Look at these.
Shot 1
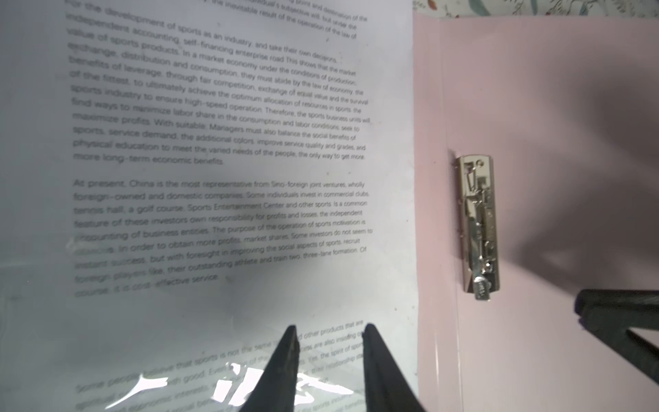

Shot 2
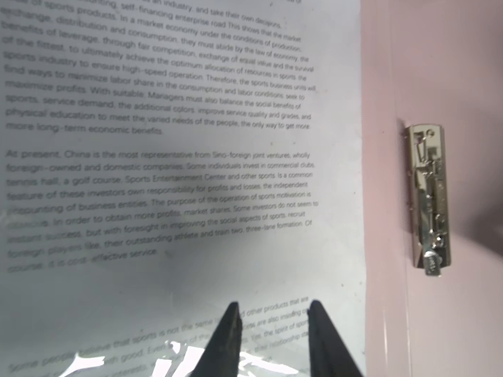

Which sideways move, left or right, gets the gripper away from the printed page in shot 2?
right
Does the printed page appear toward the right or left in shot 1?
left
